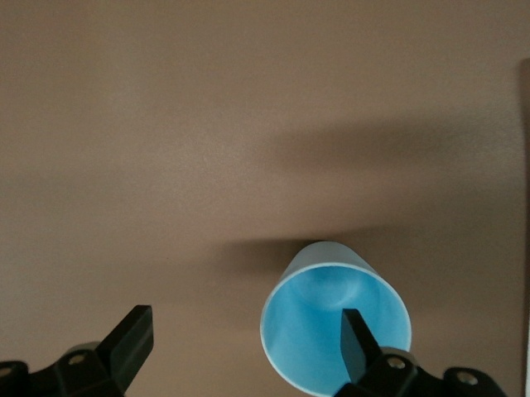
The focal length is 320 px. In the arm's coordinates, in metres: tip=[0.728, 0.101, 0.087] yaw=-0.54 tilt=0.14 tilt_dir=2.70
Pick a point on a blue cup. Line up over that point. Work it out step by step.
Blue cup: pixel (326, 280)
Spot straight below the gripper: (269, 271)
Offset right in the image ≈ 0.044 m
Offset up in the image ≈ -0.007 m
Image right, in the arm's axes = (cos(yaw), sin(yaw)) = (cos(-0.54), sin(-0.54)) = (0.858, -0.514)
Image up, in the arm's axes = (-sin(yaw), cos(yaw)) = (0.514, 0.858)
Move = offset right · image right + offset up · image up = 0.044 · (0.858, -0.514) + (-0.007) · (0.514, 0.858) = (0.034, -0.029) m
Goal = tip + move = (0.728, 0.101) + (0.034, -0.029) = (0.762, 0.072) m
Distance to move = √(0.034² + (-0.029)²) = 0.045 m
Lined up to begin with (within 0.02 m)? 0.045 ≥ 0.02, so no
